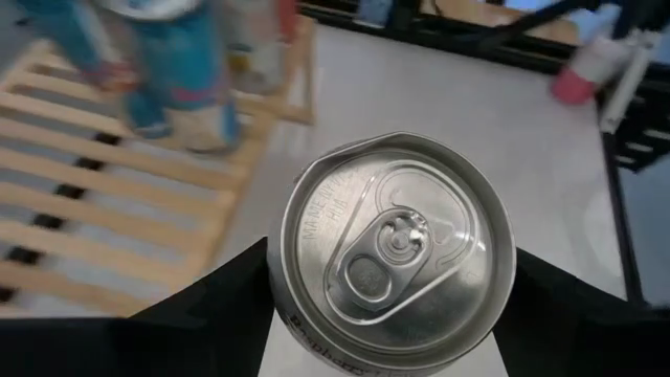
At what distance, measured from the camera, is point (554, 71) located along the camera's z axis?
0.61 m

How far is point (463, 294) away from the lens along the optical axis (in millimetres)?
76

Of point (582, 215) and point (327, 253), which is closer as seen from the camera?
point (327, 253)

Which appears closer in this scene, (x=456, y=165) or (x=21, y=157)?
(x=456, y=165)

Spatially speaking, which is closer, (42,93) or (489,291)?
(489,291)

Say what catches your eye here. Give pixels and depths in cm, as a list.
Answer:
- pink-and-white canned beverage (393, 246): 7.6 cm

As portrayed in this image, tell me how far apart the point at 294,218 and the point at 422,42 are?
63.2cm

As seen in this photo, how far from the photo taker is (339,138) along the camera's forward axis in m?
0.51

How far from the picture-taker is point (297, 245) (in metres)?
0.08

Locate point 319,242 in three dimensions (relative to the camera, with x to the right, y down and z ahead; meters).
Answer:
(-0.004, 0.012, 0.079)

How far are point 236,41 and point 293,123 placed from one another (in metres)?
0.26

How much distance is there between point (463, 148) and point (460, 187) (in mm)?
473

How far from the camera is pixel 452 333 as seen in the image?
7.5 cm

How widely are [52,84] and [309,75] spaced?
0.27 meters

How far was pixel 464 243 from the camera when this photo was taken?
0.257 ft

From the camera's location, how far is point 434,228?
7.8 centimetres

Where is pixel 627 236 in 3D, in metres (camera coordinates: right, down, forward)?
(0.404, 0.061, 0.467)

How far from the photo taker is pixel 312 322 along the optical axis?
74 millimetres
